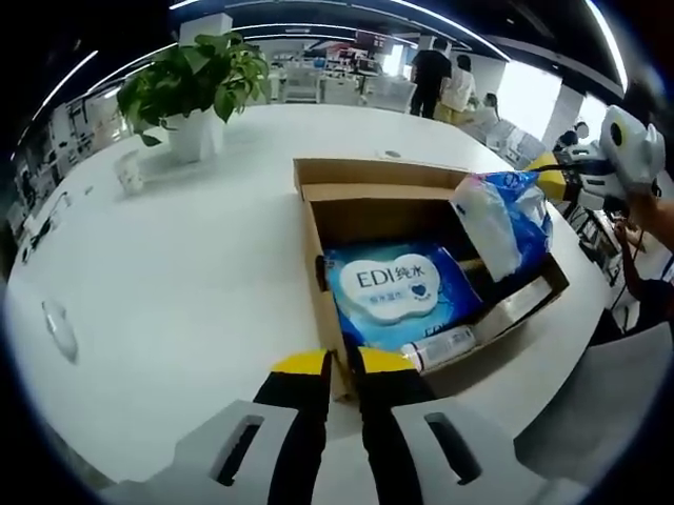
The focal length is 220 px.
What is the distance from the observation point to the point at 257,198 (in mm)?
327

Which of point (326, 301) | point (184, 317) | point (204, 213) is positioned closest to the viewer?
point (326, 301)

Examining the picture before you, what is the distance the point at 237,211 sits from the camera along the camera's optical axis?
0.984 feet

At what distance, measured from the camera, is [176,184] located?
33.6cm

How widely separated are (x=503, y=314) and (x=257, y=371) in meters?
0.235

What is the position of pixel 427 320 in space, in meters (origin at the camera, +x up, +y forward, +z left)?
(-0.067, 0.195, -0.079)

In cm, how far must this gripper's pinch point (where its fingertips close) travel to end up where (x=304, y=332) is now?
8.8

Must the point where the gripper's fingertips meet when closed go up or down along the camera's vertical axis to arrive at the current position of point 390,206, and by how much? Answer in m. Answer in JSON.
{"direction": "up", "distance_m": 0.094}

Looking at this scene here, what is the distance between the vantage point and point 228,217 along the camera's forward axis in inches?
11.45

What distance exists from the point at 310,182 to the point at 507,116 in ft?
17.969

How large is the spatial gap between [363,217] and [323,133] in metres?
0.466

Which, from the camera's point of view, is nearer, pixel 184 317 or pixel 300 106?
pixel 184 317

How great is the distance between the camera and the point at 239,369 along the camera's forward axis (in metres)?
0.163

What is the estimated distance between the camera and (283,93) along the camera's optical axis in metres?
2.327

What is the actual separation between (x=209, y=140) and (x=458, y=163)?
67.5 centimetres

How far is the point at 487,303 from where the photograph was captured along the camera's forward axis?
0.702 feet

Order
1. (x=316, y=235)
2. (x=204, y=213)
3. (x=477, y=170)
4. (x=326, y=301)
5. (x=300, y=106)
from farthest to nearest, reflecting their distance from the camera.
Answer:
(x=300, y=106) > (x=477, y=170) > (x=204, y=213) > (x=316, y=235) > (x=326, y=301)

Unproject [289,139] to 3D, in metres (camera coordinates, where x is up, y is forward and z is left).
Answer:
(0.285, 0.507, 0.142)

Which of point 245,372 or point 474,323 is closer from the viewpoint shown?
point 245,372

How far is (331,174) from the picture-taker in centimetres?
32.9

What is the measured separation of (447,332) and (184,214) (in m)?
0.388

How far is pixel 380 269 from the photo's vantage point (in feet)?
0.738

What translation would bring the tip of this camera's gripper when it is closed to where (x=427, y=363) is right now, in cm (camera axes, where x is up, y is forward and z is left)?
(-4.1, 2.9, -6.9)

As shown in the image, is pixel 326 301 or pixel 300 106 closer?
pixel 326 301

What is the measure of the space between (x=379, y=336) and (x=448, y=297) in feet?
0.293

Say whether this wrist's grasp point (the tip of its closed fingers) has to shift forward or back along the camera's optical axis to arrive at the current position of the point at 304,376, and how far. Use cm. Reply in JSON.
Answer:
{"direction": "back", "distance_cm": 4.5}

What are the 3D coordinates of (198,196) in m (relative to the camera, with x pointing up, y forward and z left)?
(0.094, 0.317, 0.253)
